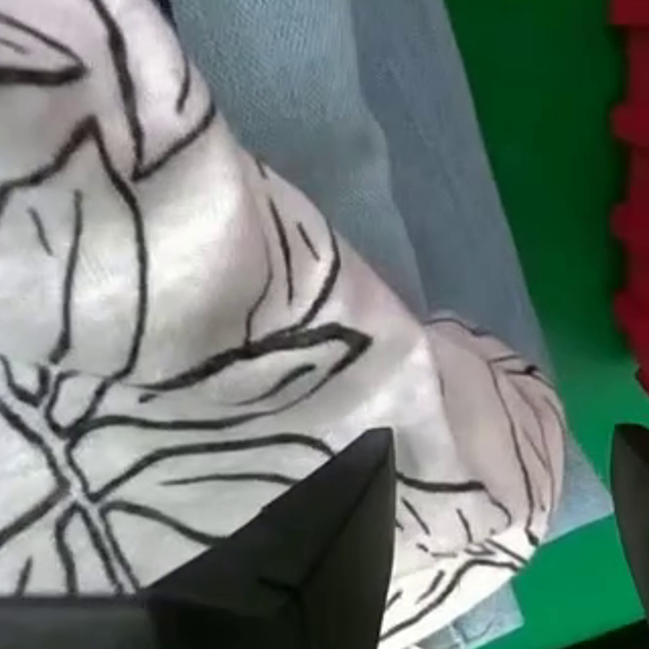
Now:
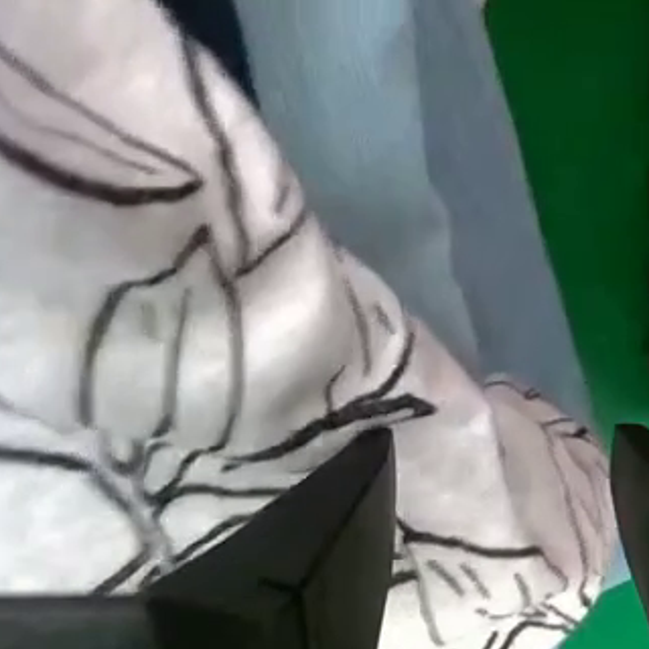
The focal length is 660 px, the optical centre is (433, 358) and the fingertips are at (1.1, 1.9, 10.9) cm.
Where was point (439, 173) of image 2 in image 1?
[375, 94]
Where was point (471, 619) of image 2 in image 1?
[413, 555]
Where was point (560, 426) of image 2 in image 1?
[508, 363]
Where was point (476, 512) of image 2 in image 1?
[413, 444]
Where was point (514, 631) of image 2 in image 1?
[460, 570]
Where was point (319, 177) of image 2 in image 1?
[249, 99]
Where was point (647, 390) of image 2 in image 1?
[606, 337]
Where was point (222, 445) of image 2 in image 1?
[127, 370]
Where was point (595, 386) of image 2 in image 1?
[548, 327]
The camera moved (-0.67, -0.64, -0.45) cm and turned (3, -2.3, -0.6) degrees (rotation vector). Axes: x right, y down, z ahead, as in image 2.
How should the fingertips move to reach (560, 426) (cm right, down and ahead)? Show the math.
Same point in image 1: (508, 363)
Lens distortion: small
Without the rotation = (508, 363) rotated by (-3, 2.3, 0.6) degrees = (535, 399)
Shift in y = 399 - 426 = -27 px
Pixels from centre = 399 - 358 = 41 px
Depth = (focal length * move down - pixels from centre * move ahead) / shift = (660 * (-0.64) - 41 * (-0.45)) / (-27) = (-422.4 - (-18.45)) / (-27) = -403.95 / (-27) = 15.0 cm
Right of the camera = (x - centre x) * depth / focal length = (560 - 433) * 15.0 / 660 = 2.9 cm
Down from the camera = (y - centre y) * depth / focal length = (426 - 358) * 15.0 / 660 = 1.5 cm
From the fingertips = (right, down, depth) - fingertips = (2.9, 1.5, 15.0) - (1.1, 1.9, 10.9) = (1.8, -0.4, 4.1) cm
Between the fingers? no
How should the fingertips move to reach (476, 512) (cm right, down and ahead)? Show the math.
Same point in image 1: (413, 444)
Lens distortion: small
Without the rotation = (413, 444) rotated by (-3, 2.3, 0.6) degrees = (438, 479)
Shift in x = 438 - 476 = -38 px
Pixels from centre = 438 - 433 = 5 px
Depth = (focal length * move right - pixels from centre * move ahead) / shift = (660 * (-0.67) - 5 * (-0.45)) / (-38) = (-442.2 - (-2.25)) / (-38) = -439.95 / (-38) = 11.6 cm
Right of the camera = (x - centre x) * depth / focal length = (476 - 433) * 11.6 / 660 = 0.8 cm
Down from the camera = (y - centre y) * depth / focal length = (512 - 358) * 11.6 / 660 = 2.7 cm
From the fingertips = (right, down, depth) - fingertips = (0.8, 2.7, 11.6) - (1.1, 1.9, 10.9) = (-0.3, 0.8, 0.7) cm
Between the fingers? maybe
